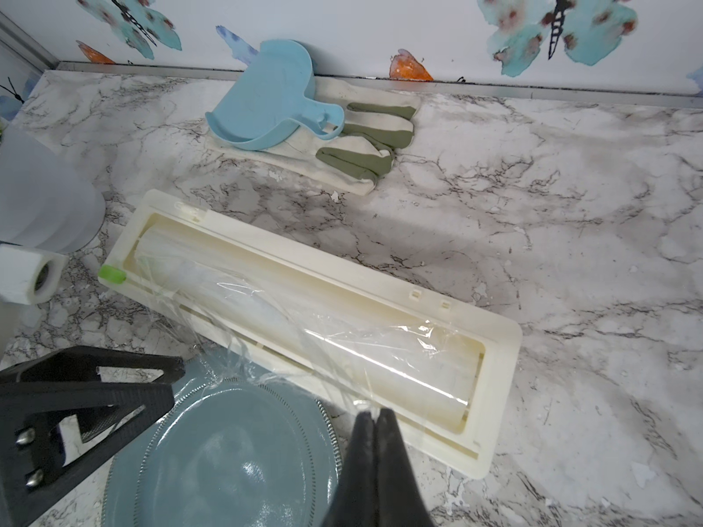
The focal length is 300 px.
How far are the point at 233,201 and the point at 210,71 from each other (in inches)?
9.46

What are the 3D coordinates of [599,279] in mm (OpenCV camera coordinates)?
(220, 13, 250)

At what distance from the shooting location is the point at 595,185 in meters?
0.273

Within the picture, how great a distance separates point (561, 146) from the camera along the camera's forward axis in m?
0.293

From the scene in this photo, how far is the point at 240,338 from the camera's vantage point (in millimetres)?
229

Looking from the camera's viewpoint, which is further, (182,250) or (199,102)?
(199,102)

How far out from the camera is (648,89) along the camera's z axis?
0.975 ft

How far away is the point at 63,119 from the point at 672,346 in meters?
0.806

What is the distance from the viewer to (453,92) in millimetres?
343

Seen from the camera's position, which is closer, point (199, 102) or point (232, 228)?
point (232, 228)

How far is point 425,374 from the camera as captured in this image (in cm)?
18.6

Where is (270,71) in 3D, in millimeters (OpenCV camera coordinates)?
(-106, -237, 395)

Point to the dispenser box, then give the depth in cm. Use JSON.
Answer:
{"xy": [502, 365], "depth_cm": 17.8}

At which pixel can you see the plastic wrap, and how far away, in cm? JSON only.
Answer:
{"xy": [309, 328], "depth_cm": 21.2}

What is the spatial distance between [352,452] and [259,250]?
0.177 m

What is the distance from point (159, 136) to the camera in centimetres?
42.8

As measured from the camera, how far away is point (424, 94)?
13.69 inches

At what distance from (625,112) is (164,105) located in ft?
1.909

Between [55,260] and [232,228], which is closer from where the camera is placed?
[55,260]
